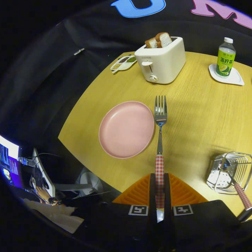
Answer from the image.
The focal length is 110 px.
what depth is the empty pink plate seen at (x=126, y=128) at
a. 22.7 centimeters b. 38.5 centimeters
b. 38.5 centimeters
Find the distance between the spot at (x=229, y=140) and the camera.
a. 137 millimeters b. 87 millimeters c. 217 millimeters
c. 217 millimeters
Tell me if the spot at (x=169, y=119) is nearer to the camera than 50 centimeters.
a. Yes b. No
a. Yes
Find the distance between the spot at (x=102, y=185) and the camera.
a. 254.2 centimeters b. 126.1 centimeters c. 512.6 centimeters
b. 126.1 centimeters
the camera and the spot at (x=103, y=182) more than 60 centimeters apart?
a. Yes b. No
a. Yes
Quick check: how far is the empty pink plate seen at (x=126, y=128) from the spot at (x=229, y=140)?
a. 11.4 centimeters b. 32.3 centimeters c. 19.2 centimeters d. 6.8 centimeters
b. 32.3 centimeters
